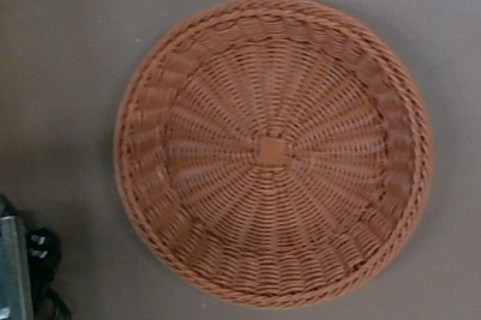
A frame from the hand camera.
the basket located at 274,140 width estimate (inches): 11.5
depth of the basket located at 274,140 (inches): 21.1
